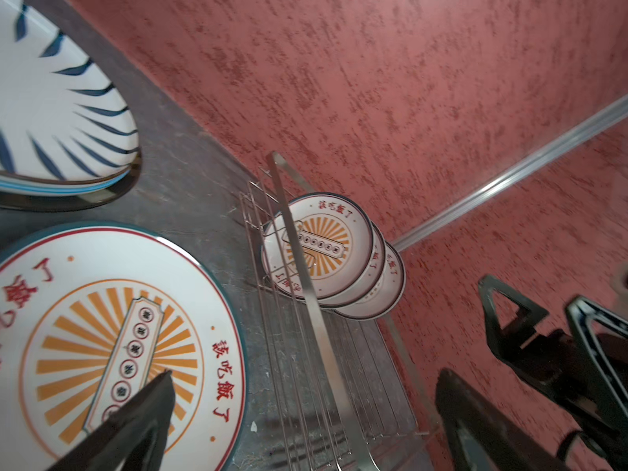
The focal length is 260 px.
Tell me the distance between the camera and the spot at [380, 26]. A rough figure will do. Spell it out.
Nineteen inches
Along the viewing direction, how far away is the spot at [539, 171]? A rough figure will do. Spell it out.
Thirty-four inches
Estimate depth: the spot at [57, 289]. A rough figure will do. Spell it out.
Seven inches
